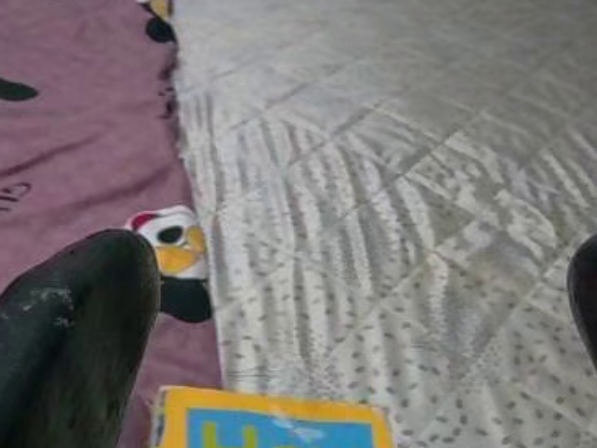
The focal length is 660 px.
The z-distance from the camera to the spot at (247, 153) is 70.7 centimeters.
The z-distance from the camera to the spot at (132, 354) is 9.5 centimeters.
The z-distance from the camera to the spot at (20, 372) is 6.4 centimeters.
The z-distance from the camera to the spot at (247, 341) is 51.9 centimeters.
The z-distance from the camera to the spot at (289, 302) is 55.2 centimeters.
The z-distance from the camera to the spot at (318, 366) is 50.7 centimeters.
